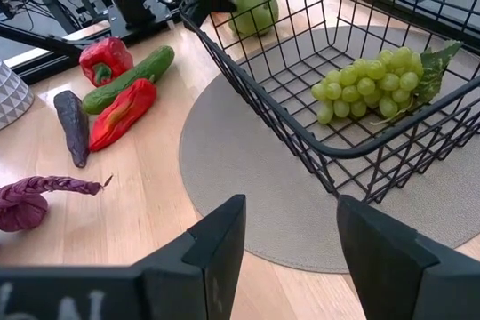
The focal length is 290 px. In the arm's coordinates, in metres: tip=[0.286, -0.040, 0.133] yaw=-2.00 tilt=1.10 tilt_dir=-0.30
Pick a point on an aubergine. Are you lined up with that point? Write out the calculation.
Aubergine: pixel (73, 116)
Spot straight below the gripper: (328, 303)
Offset right in the picture: about -0.321 m
Offset up in the picture: about 0.250 m
Picture right, in the arm's axes = (cos(yaw), sin(yaw)) = (cos(-2.00), sin(-2.00)) = (-0.416, -0.909)
Picture up, in the arm's axes = (-sin(yaw), cos(yaw)) = (0.909, -0.416)
Move = offset right * picture right + offset up * picture up = -0.321 * (-0.416, -0.909) + 0.250 * (0.909, -0.416) = (0.361, 0.188) m
New position = tip + move = (0.286, -0.040) + (0.361, 0.188) = (0.647, 0.148) m
Length of the move = sqrt(0.361^2 + 0.188^2) = 0.407 m
Lined up (within 0.02 m)? 0.407 >= 0.02, so no
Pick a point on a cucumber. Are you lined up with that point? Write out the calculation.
Cucumber: pixel (152, 67)
Spot straight below the gripper: (328, 303)
Offset right in the picture: about -0.223 m
Offset up in the picture: about 0.341 m
Picture right, in the arm's axes = (cos(yaw), sin(yaw)) = (cos(-2.00), sin(-2.00)) = (-0.416, -0.909)
Picture up, in the arm's axes = (-sin(yaw), cos(yaw)) = (0.909, -0.416)
Move = offset right * picture right + offset up * picture up = -0.223 * (-0.416, -0.909) + 0.341 * (0.909, -0.416) = (0.403, 0.061) m
New position = tip + move = (0.286, -0.040) + (0.403, 0.061) = (0.689, 0.021) m
Length of the move = sqrt(0.403^2 + 0.061^2) = 0.408 m
Lined up (within 0.02 m)? 0.408 >= 0.02, so no
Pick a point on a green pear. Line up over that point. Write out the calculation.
Green pear: pixel (244, 29)
Spot straight below the gripper: (328, 303)
Offset right in the picture: about -0.072 m
Offset up in the picture: about 0.363 m
Picture right, in the arm's axes = (cos(yaw), sin(yaw)) = (cos(-2.00), sin(-2.00)) = (-0.416, -0.909)
Picture up, in the arm's axes = (-sin(yaw), cos(yaw)) = (0.909, -0.416)
Move = offset right * picture right + offset up * picture up = -0.072 * (-0.416, -0.909) + 0.363 * (0.909, -0.416) = (0.360, -0.086) m
New position = tip + move = (0.286, -0.040) + (0.360, -0.086) = (0.646, -0.126) m
Length of the move = sqrt(0.360^2 + (-0.086)^2) = 0.370 m
Lined up before moving (within 0.02 m)? 0.370 >= 0.02, so no
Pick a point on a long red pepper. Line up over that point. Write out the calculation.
Long red pepper: pixel (132, 103)
Spot straight below the gripper: (328, 303)
Offset right in the picture: about -0.231 m
Offset up in the picture: about 0.258 m
Picture right, in the arm's axes = (cos(yaw), sin(yaw)) = (cos(-2.00), sin(-2.00)) = (-0.416, -0.909)
Picture up, in the arm's axes = (-sin(yaw), cos(yaw)) = (0.909, -0.416)
Move = offset right * picture right + offset up * picture up = -0.231 * (-0.416, -0.909) + 0.258 * (0.909, -0.416) = (0.331, 0.103) m
New position = tip + move = (0.286, -0.040) + (0.331, 0.103) = (0.617, 0.063) m
Length of the move = sqrt(0.331^2 + 0.103^2) = 0.347 m
Lined up before moving (within 0.02 m)? 0.347 >= 0.02, so no
